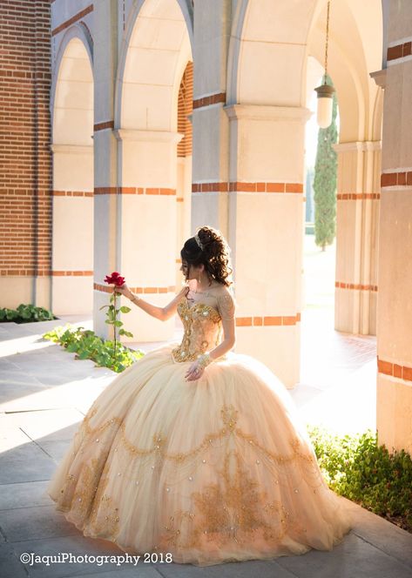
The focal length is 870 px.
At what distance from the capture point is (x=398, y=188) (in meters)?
5.96

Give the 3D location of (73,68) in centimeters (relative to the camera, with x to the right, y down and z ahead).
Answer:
(-237, -396, 1560)

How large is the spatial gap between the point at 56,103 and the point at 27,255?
2.86 metres

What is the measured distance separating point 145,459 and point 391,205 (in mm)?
2533

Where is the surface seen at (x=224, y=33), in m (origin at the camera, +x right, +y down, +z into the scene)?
(0.18, -2.52, 8.58)

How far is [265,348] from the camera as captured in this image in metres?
8.91

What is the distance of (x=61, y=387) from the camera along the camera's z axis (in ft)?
30.8

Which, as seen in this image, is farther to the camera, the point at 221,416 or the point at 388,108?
the point at 388,108

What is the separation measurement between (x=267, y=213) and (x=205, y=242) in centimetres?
380

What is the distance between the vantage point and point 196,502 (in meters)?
4.60

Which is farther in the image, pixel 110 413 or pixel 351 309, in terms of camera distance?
pixel 351 309

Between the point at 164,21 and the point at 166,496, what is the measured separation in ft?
26.0

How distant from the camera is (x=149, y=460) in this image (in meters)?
4.77

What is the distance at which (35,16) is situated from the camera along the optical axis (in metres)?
16.0

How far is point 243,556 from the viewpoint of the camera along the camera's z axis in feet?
15.1

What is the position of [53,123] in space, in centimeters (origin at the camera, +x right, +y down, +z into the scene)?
(-280, -305, 1602)

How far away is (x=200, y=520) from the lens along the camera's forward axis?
4.59m

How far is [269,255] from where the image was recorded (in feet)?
29.1

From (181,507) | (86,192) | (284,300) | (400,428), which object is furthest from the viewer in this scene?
(86,192)

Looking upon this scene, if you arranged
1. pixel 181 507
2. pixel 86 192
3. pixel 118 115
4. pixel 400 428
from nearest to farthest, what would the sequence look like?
pixel 181 507, pixel 400 428, pixel 118 115, pixel 86 192

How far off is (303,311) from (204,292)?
39.6ft

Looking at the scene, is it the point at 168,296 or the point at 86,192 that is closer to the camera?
the point at 168,296

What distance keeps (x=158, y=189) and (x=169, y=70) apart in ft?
5.49
